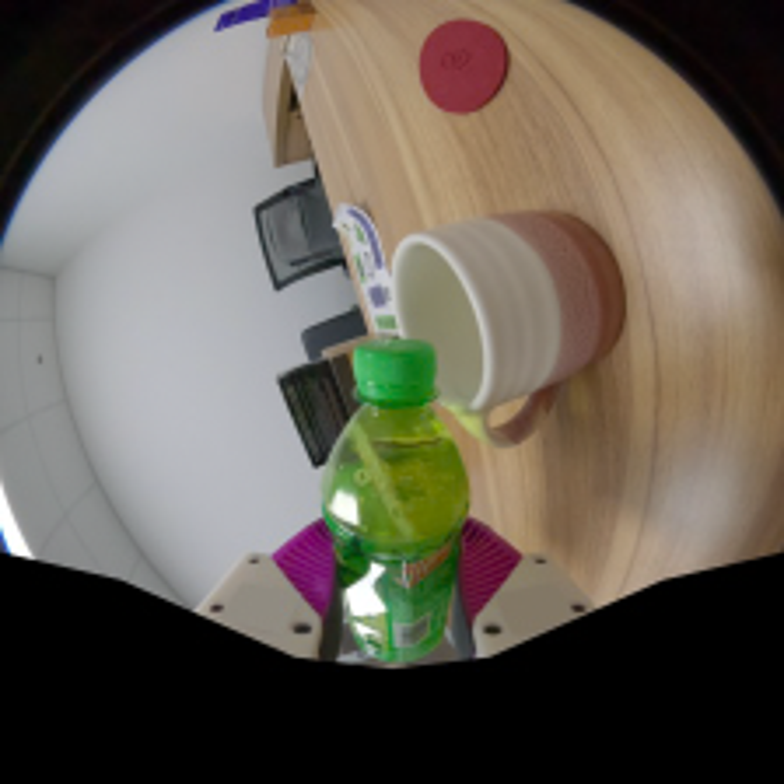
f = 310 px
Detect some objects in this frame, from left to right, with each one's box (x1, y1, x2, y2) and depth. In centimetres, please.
1. black office chair: [256, 175, 346, 290], 99.1 cm
2. black office chair: [301, 308, 368, 360], 131.2 cm
3. white and pink mug: [392, 214, 626, 448], 9.1 cm

